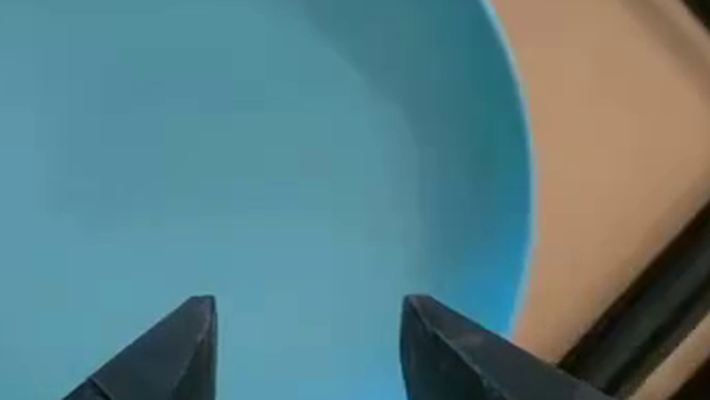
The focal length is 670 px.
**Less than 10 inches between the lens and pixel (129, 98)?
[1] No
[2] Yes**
[2] Yes

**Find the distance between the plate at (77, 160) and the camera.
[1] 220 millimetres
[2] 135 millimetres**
[1] 220 millimetres

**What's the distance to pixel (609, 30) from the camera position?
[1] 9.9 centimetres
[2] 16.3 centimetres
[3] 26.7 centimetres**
[3] 26.7 centimetres

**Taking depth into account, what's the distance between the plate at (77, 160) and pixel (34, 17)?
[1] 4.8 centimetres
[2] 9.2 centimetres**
[1] 4.8 centimetres

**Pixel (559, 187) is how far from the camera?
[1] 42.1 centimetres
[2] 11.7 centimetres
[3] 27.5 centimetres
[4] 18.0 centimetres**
[3] 27.5 centimetres

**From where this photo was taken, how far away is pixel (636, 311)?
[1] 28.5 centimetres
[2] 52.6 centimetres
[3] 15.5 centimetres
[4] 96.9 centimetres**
[1] 28.5 centimetres

